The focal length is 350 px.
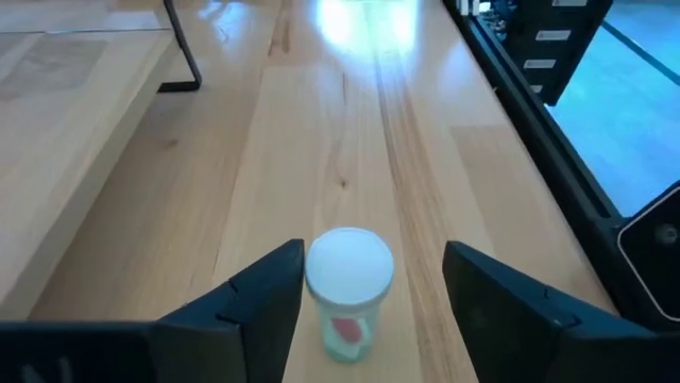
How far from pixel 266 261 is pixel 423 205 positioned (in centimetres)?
13.2

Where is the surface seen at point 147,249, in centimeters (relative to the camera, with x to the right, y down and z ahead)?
(-10.3, 2.9, 17.9)

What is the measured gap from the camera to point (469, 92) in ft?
0.915

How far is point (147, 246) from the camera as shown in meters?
0.180

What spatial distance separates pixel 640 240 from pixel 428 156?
0.116m

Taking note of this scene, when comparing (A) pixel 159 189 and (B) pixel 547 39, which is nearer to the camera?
(A) pixel 159 189

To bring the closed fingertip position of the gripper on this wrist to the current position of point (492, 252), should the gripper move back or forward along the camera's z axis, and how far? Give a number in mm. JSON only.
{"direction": "forward", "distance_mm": 69}

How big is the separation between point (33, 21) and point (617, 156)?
5.892ft

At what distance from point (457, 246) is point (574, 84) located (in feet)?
7.004

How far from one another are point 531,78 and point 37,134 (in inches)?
23.43

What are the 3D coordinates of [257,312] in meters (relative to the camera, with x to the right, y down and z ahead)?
(-0.015, 0.021, 0.062)

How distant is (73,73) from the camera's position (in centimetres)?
20.5

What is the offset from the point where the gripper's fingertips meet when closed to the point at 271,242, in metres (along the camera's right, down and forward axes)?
(-0.048, 0.006, 0.072)

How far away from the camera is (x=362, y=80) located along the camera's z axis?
0.288 metres

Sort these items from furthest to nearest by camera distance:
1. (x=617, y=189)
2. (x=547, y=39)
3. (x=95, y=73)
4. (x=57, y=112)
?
(x=617, y=189) > (x=547, y=39) > (x=95, y=73) > (x=57, y=112)

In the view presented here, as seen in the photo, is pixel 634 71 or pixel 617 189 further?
pixel 634 71

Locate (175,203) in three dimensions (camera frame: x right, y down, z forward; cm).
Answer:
(-9.7, 0.5, 19.9)

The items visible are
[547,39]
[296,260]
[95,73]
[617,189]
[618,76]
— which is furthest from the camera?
[618,76]

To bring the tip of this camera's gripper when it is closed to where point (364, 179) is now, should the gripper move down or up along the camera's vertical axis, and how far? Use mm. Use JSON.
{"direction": "up", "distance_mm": 28}

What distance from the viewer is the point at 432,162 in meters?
0.223

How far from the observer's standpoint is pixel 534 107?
257 mm

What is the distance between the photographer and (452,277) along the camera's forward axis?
9.7 centimetres

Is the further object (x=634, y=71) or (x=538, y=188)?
(x=634, y=71)

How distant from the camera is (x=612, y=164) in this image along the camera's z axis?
137.5cm

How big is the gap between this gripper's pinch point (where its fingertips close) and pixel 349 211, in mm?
87

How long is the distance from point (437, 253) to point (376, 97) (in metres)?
0.144

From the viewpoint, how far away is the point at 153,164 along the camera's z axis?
0.220 meters
